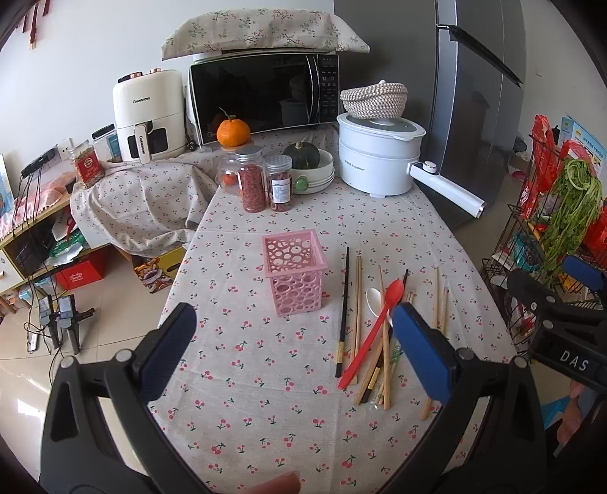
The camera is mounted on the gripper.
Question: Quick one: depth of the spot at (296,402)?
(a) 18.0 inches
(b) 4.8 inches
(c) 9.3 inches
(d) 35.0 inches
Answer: (c)

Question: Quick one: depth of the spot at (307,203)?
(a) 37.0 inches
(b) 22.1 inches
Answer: (b)

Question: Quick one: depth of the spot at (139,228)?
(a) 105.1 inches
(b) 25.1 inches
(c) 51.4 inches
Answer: (b)

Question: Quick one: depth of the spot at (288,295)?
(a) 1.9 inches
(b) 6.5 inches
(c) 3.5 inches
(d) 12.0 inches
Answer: (d)

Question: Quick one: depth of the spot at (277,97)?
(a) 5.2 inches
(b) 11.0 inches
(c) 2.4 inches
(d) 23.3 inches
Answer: (d)

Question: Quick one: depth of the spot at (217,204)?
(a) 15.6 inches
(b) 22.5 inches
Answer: (b)

